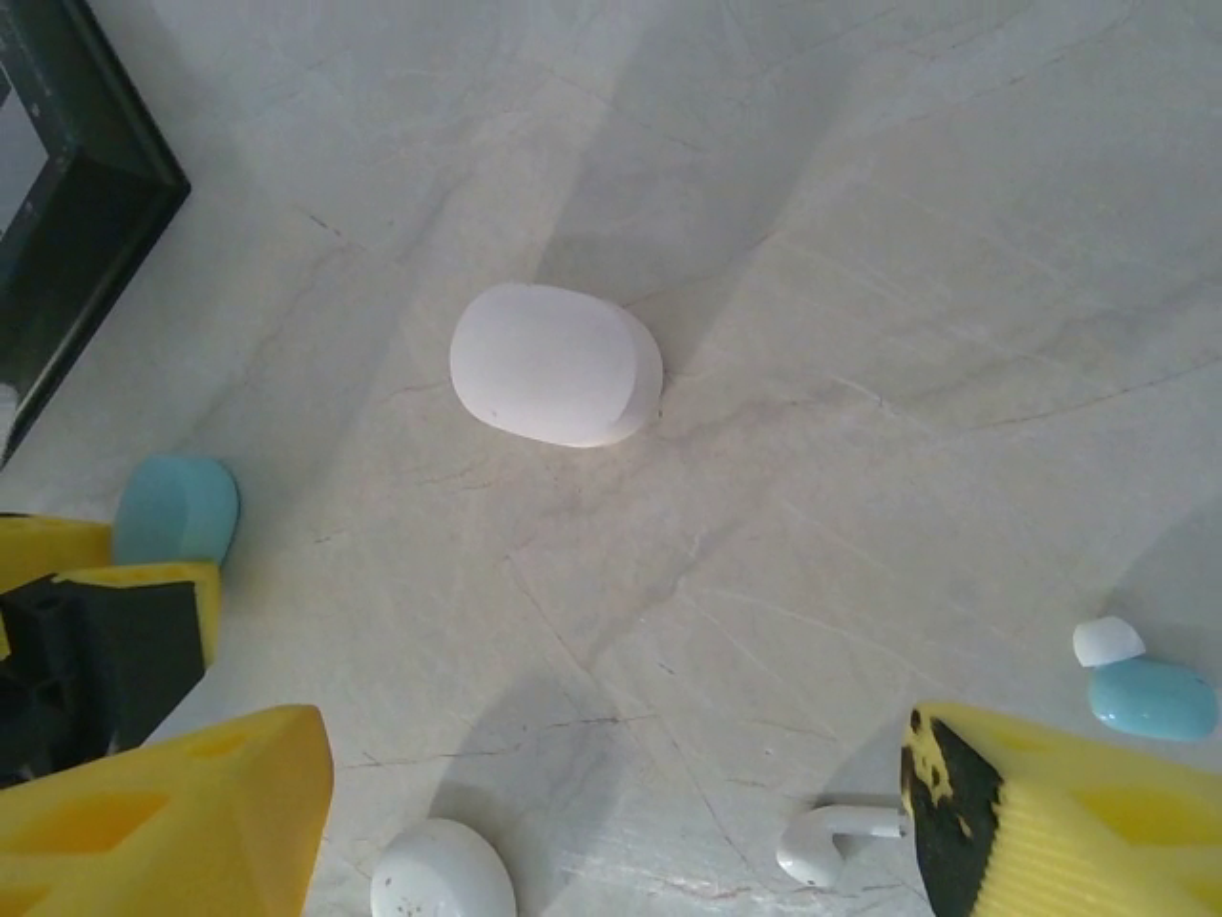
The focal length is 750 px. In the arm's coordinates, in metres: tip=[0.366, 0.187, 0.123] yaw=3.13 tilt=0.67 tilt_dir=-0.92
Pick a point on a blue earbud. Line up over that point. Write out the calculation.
Blue earbud: pixel (1152, 698)
Where the gripper would land: (803, 618)
Offset right in the image ≈ 0.071 m
Offset up in the image ≈ -0.010 m
Image right, in the arm's axes = (cos(yaw), sin(yaw)) = (cos(3.13), sin(3.13)) = (-1.000, 0.012)
Image up, in the arm's axes = (-sin(yaw), cos(yaw)) = (-0.012, -1.000)
Move = offset right * image right + offset up * image up = 0.071 * (-1.000, 0.012) + (-0.010) * (-0.012, -1.000) = (-0.071, 0.011) m
New position = tip + move = (0.366, 0.187) + (-0.071, 0.011) = (0.295, 0.198) m
Length of the move = sqrt((-0.071)^2 + 0.011^2) = 0.072 m
Already lined up (within 0.02 m)? 0.072 >= 0.02, so no
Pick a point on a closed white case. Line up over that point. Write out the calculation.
Closed white case: pixel (556, 365)
Where the gripper would land: (803, 618)
Offset right in the image ≈ -0.056 m
Offset up in the image ≈ 0.066 m
Image right, in the arm's axes = (cos(yaw), sin(yaw)) = (cos(3.13), sin(3.13)) = (-1.000, 0.012)
Image up, in the arm's axes = (-sin(yaw), cos(yaw)) = (-0.012, -1.000)
Move = offset right * image right + offset up * image up = -0.056 * (-1.000, 0.012) + 0.066 * (-0.012, -1.000) = (0.055, -0.067) m
New position = tip + move = (0.366, 0.187) + (0.055, -0.067) = (0.421, 0.120) m
Length of the move = sqrt(0.055^2 + (-0.067)^2) = 0.087 m
Already lined up (within 0.02 m)? 0.087 >= 0.02, so no
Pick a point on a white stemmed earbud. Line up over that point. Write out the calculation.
White stemmed earbud: pixel (823, 839)
Where the gripper would land: (803, 618)
Offset right in the image ≈ 0.005 m
Offset up in the image ≈ -0.053 m
Image right, in the arm's axes = (cos(yaw), sin(yaw)) = (cos(3.13), sin(3.13)) = (-1.000, 0.012)
Image up, in the arm's axes = (-sin(yaw), cos(yaw)) = (-0.012, -1.000)
Move = offset right * image right + offset up * image up = 0.005 * (-1.000, 0.012) + (-0.053) * (-0.012, -1.000) = (-0.004, 0.053) m
New position = tip + move = (0.366, 0.187) + (-0.004, 0.053) = (0.362, 0.240) m
Length of the move = sqrt((-0.004)^2 + 0.053^2) = 0.053 m
Already lined up (within 0.02 m)? 0.053 >= 0.02, so no
